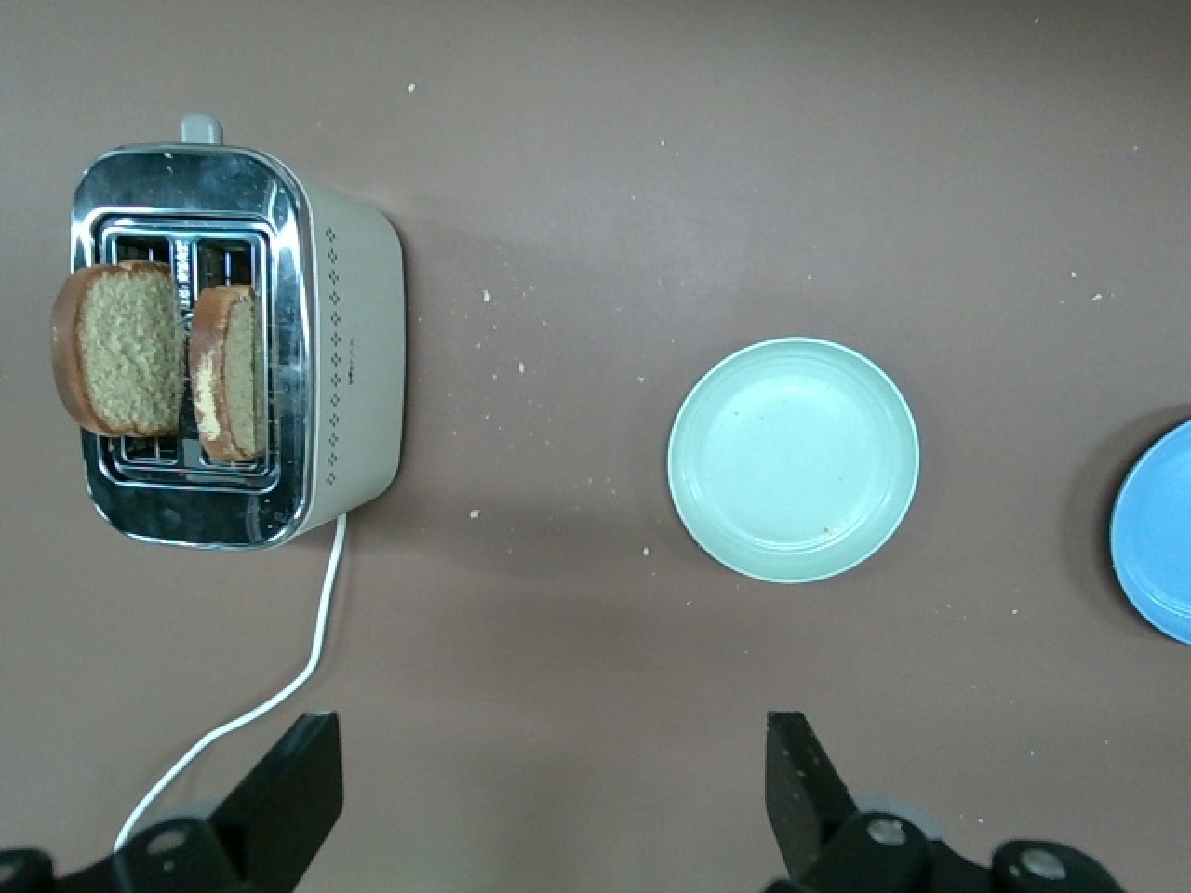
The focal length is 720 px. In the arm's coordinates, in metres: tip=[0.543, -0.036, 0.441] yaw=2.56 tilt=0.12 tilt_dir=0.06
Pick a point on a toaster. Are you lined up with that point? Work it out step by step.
Toaster: at (200, 205)
Going straight down, the gripper lands at: (641, 443)
Offset right in the image: about -0.250 m
Offset up in the image: about 0.171 m
Image right, in the arm's axes = (cos(yaw), sin(yaw)) = (cos(2.56), sin(2.56)) = (-0.836, 0.549)
Image up, in the arm's axes = (-sin(yaw), cos(yaw)) = (-0.549, -0.836)
Move = offset right * image right + offset up * image up = -0.250 * (-0.836, 0.549) + 0.171 * (-0.549, -0.836) = (0.115, -0.280) m
New position = tip + move = (0.543, -0.036) + (0.115, -0.280) = (0.658, -0.316) m
Distance to move = sqrt(0.115^2 + (-0.280)^2) = 0.303 m
Lined up (within 0.02 m)? 0.303 >= 0.02, so no
